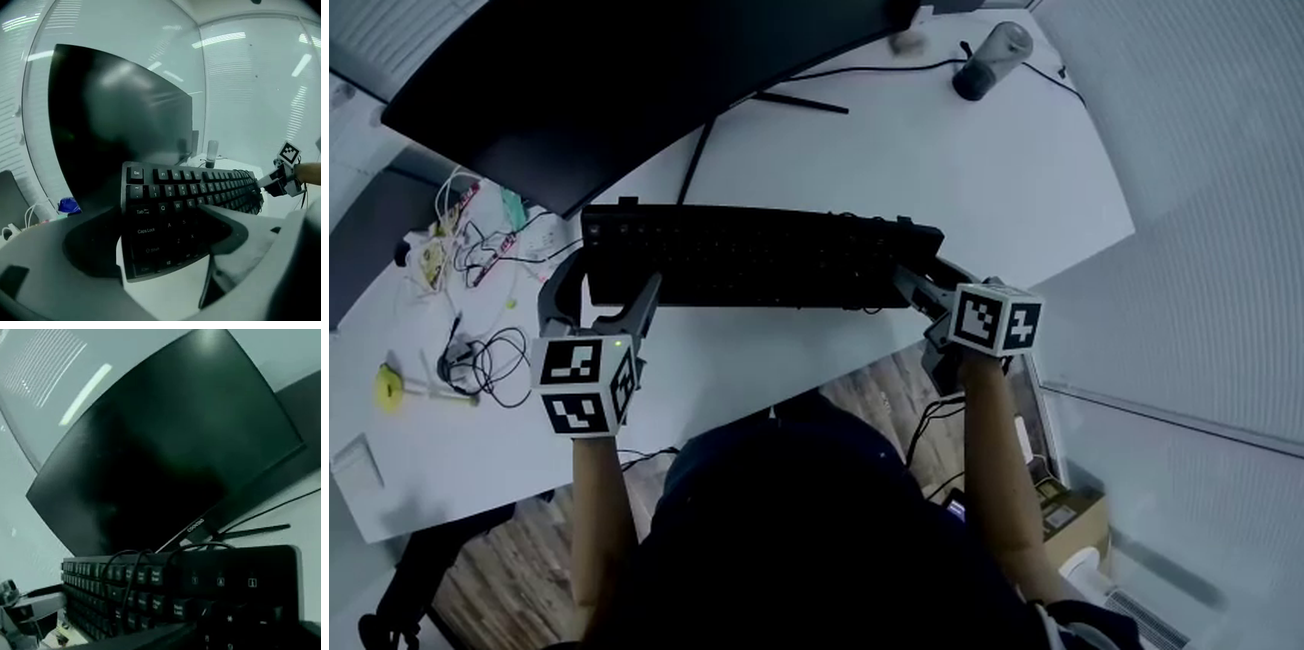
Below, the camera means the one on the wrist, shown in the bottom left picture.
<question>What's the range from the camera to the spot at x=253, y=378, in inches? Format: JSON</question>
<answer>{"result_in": 13.0}</answer>
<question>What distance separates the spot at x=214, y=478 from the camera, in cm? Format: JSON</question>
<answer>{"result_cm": 37.2}</answer>
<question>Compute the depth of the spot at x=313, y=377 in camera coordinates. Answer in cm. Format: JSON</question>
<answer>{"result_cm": 31.9}</answer>
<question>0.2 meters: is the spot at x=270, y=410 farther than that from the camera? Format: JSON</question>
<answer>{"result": true}</answer>
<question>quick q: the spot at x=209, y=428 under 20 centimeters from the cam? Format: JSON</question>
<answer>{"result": false}</answer>
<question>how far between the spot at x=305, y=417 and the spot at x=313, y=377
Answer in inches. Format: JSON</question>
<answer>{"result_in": 4.3}</answer>
